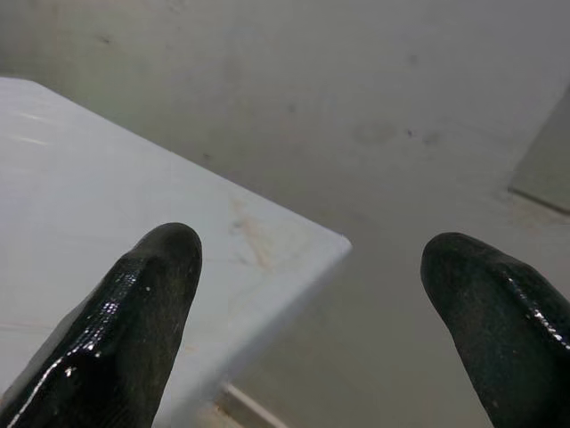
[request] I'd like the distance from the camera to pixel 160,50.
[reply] 844 mm
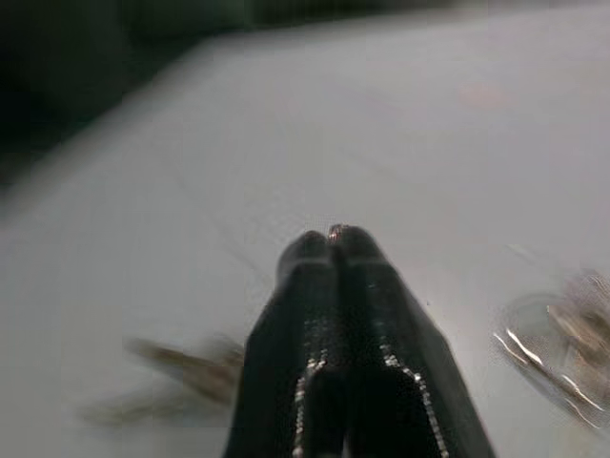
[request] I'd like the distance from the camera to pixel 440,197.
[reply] 222 mm
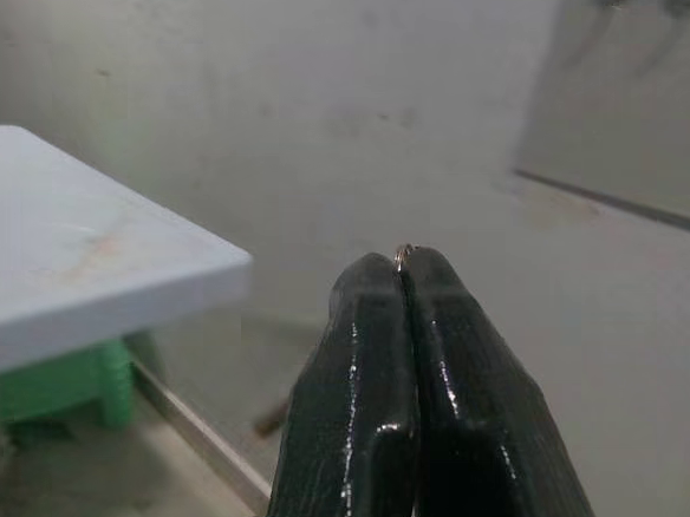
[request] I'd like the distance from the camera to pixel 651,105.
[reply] 417 mm
